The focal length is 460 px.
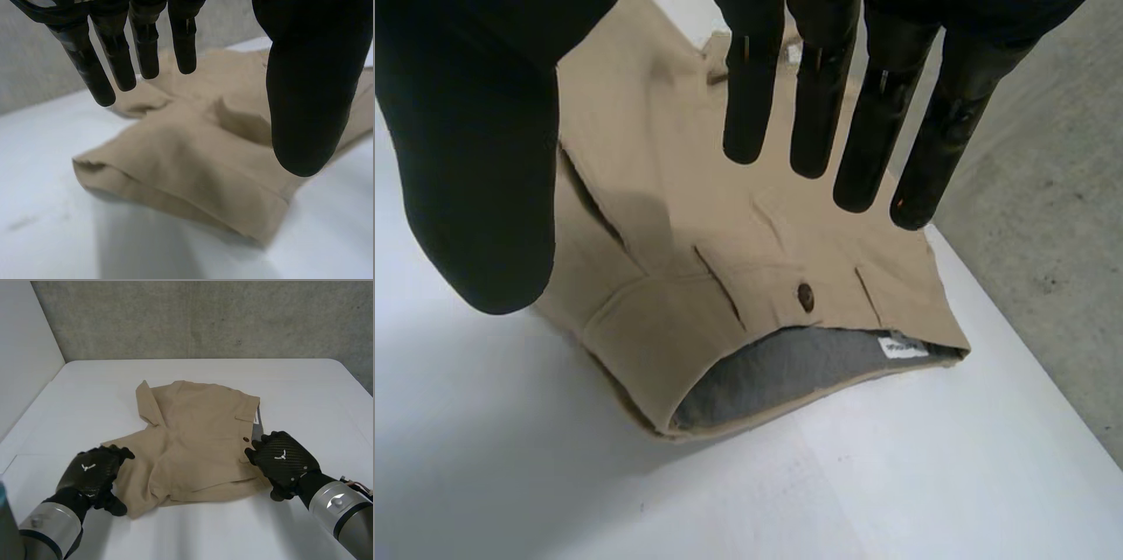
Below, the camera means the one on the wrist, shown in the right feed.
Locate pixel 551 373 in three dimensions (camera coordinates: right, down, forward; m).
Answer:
(-0.073, 0.037, 0.174)

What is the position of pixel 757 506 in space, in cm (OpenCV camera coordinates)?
(0.5, 9.8, 19.3)

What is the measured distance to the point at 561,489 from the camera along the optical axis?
0.499 ft

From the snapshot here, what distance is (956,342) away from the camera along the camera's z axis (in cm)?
42.6

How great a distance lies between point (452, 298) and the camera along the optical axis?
16.8 cm

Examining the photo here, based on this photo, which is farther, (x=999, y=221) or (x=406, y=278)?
(x=999, y=221)

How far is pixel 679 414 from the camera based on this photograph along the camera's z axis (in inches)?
7.75

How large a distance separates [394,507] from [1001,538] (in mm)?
337

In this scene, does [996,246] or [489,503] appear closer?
[489,503]

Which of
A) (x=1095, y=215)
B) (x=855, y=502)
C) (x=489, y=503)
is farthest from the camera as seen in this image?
(x=1095, y=215)

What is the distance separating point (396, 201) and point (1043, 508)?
474mm

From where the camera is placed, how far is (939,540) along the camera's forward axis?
0.257m

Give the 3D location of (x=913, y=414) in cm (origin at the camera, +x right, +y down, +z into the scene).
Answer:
(11.8, 9.6, 32.1)

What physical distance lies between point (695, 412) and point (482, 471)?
0.086 metres

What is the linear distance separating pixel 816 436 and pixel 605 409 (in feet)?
0.383

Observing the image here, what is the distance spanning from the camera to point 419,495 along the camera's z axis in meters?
0.129

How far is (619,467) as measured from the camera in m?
0.168

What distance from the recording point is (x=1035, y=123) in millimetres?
633

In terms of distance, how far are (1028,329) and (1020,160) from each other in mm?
240

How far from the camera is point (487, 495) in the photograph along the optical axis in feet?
0.455

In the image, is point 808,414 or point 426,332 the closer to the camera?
point 426,332

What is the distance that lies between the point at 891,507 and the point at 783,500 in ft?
0.263

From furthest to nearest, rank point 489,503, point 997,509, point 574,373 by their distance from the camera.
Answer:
point 997,509, point 574,373, point 489,503
